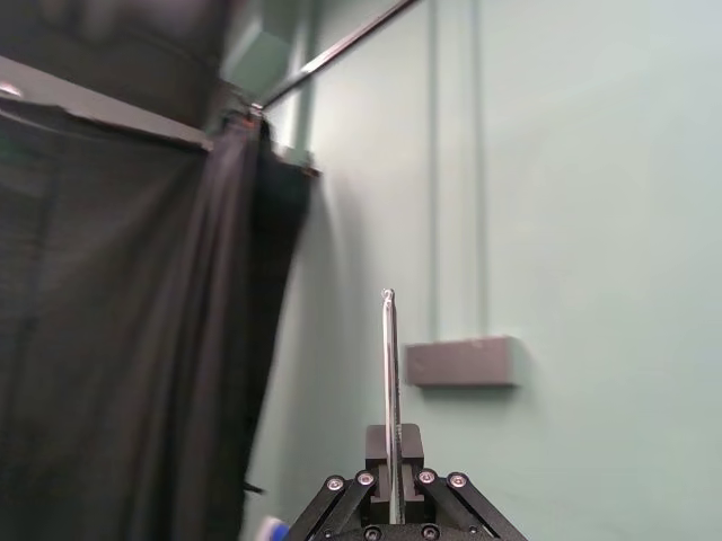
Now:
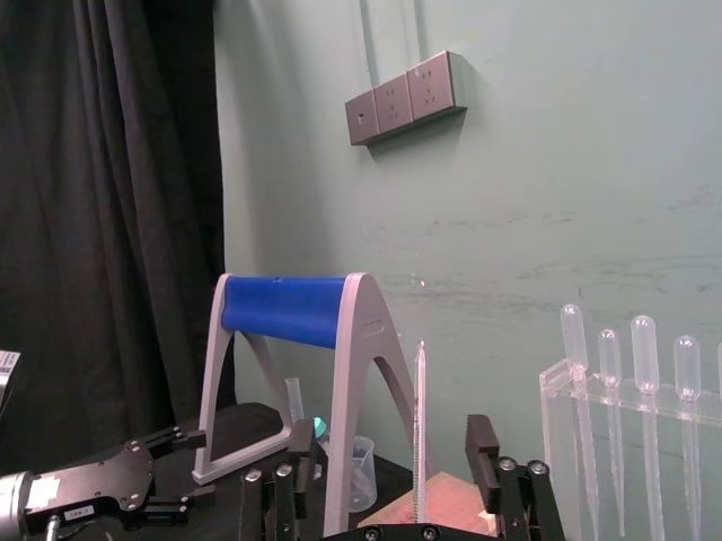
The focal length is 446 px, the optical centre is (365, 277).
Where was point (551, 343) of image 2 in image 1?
out of view
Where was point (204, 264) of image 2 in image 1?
[239, 468]
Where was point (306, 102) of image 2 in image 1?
[366, 329]
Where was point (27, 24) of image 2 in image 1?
[155, 229]
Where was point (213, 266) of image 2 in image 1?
[242, 461]
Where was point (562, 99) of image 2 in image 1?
[610, 407]
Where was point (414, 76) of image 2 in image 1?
[472, 346]
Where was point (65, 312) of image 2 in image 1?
[88, 487]
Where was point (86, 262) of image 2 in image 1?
[127, 438]
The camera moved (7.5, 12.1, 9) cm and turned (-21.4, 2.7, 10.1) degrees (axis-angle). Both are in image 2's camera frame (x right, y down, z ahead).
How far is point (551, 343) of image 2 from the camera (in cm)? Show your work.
Match in image 1: out of view, so can't triangulate
Depth by eye ≈ 68.7 cm
